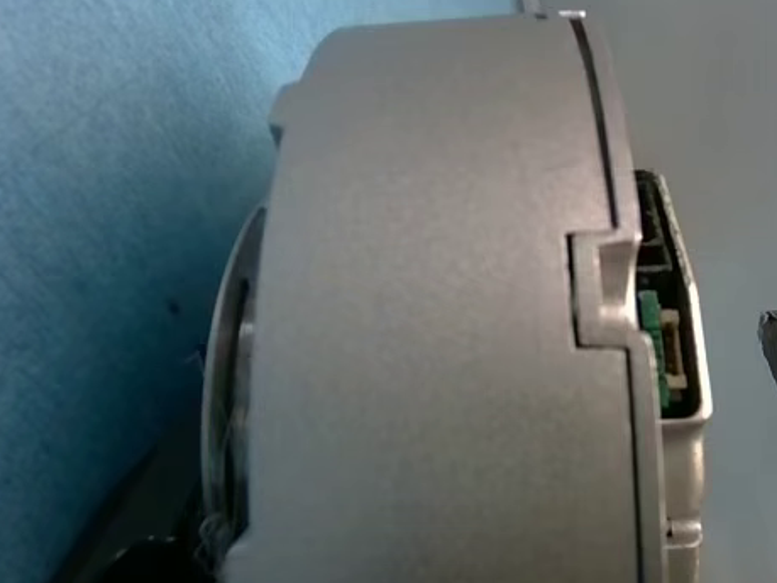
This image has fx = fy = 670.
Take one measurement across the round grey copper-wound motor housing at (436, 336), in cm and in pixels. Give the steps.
Actual size ~ 5.3 cm
Edge pixels: (212, 336), (699, 336)
Size in the image = 699 - 212 = 487 px
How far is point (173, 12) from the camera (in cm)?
9.6
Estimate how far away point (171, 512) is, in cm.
6.5
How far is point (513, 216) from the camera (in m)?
0.061
